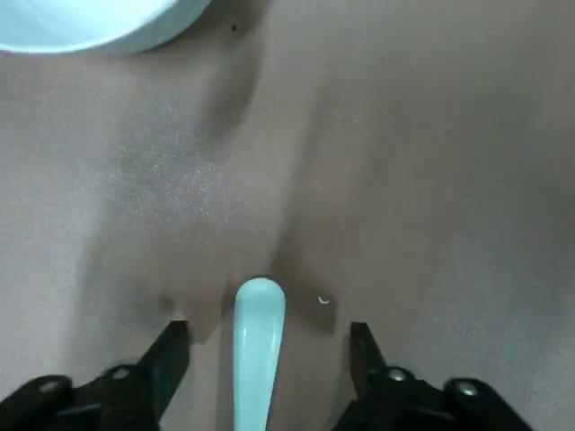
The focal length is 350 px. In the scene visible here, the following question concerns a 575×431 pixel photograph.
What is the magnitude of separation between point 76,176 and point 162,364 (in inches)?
3.30

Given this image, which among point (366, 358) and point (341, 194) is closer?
point (366, 358)

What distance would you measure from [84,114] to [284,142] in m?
0.08

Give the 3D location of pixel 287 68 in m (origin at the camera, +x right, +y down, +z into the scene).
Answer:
(0.000, -0.060, 0.137)

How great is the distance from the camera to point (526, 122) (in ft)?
0.47

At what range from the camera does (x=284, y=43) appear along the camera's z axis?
5.31 inches

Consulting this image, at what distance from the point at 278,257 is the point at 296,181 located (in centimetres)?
3.3

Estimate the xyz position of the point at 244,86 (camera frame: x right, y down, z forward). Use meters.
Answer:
(-0.017, -0.053, 0.137)

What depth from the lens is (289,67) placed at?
0.14 meters

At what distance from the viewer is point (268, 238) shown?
14.9cm

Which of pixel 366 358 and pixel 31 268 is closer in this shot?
pixel 366 358

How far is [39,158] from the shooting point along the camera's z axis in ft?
0.46

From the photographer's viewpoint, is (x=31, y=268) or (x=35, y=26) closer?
(x=35, y=26)

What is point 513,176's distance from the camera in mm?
147

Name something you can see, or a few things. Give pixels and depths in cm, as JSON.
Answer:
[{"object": "small pale mint plastic spoon", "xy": [259, 346], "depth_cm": 15.0}]

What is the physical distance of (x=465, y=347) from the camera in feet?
0.53

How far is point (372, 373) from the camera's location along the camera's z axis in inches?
4.15
